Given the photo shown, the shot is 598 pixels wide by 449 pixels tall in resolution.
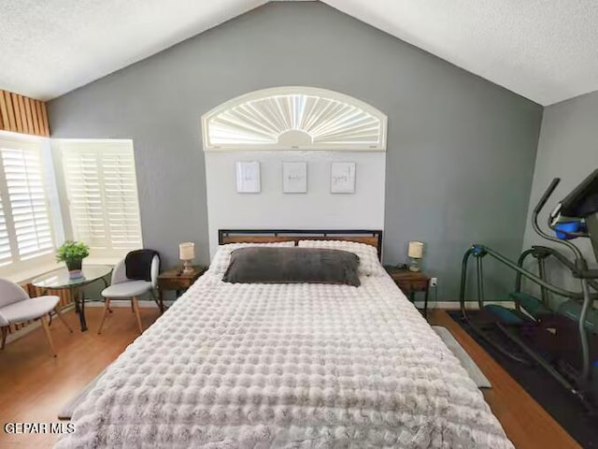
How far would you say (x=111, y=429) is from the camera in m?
1.07

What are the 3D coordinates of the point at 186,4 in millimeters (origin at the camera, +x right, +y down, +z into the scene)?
(-931, -1819, 2303)

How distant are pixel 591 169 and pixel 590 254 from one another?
0.72m

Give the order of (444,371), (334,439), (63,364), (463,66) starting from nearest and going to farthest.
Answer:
(334,439)
(444,371)
(63,364)
(463,66)

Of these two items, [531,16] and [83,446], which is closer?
[83,446]

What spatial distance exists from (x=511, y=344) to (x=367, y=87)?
2.78 metres

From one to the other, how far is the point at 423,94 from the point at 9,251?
14.4 feet

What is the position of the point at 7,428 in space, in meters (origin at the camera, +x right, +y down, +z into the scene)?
(-1.77, 1.24, 1.69)

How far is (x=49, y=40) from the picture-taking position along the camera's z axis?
7.07 ft

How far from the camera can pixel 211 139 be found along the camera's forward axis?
2961 millimetres

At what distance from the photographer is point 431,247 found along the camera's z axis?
3115 millimetres

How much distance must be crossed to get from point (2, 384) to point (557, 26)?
15.1ft

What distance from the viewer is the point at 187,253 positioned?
288 cm

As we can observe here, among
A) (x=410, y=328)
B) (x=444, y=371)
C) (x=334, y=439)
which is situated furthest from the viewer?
(x=410, y=328)

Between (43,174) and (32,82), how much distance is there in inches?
36.9

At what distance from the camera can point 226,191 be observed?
3.04m

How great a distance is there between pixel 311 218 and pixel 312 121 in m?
1.03

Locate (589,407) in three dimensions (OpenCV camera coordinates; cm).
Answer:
(187, 118, 179)

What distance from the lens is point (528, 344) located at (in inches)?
96.3

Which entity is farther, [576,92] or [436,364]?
[576,92]

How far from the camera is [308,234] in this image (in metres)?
3.08

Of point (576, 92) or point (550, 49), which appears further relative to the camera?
point (576, 92)

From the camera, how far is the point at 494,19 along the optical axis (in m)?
1.95
